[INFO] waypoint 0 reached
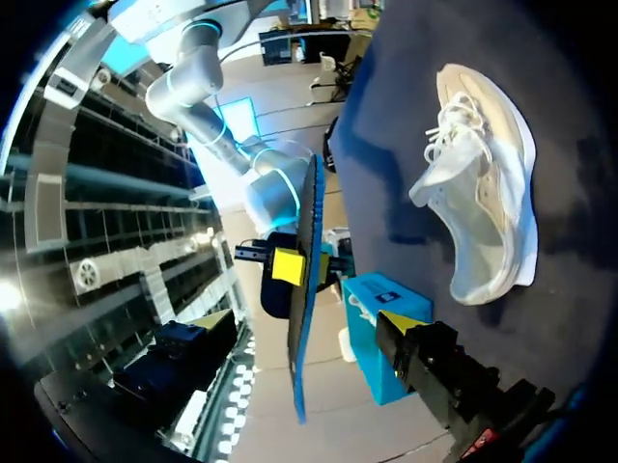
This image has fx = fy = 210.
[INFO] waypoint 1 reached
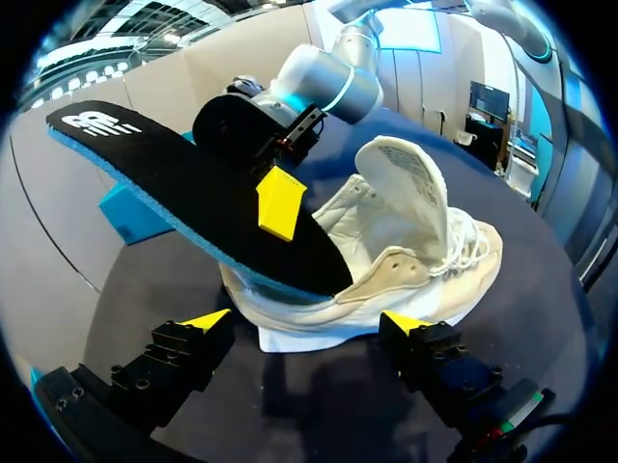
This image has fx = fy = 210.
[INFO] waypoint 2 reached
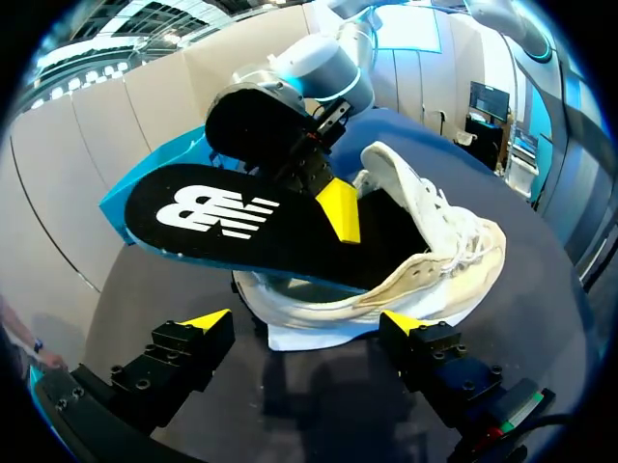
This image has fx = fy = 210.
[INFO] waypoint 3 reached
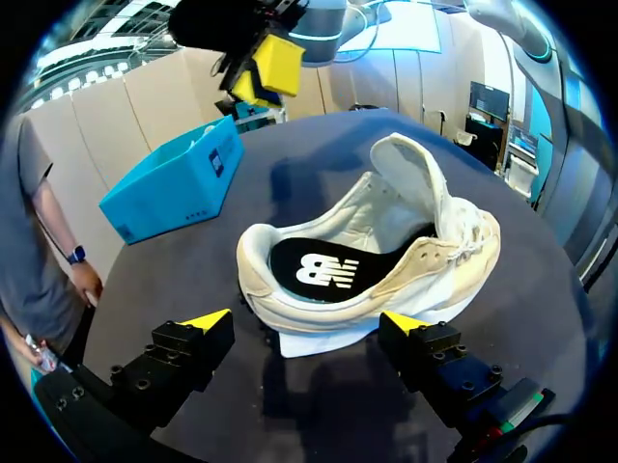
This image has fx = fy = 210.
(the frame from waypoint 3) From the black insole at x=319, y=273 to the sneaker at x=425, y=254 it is 0.08 m.
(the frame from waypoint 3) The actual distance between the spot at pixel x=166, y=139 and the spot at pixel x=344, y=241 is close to 2.61 m.
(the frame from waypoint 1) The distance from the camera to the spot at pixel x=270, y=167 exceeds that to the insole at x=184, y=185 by 0.04 m.
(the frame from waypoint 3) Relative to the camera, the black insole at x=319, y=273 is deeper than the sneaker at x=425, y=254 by 0.04 m.
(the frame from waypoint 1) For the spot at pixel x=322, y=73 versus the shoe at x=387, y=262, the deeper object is the spot at pixel x=322, y=73.
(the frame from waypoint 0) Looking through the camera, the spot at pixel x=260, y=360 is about 2.26 m away.
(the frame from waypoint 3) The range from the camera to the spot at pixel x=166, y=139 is 1.79 m.
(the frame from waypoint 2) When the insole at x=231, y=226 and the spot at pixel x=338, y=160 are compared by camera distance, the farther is the spot at pixel x=338, y=160.
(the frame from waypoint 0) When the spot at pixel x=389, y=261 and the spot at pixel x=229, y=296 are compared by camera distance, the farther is the spot at pixel x=229, y=296.
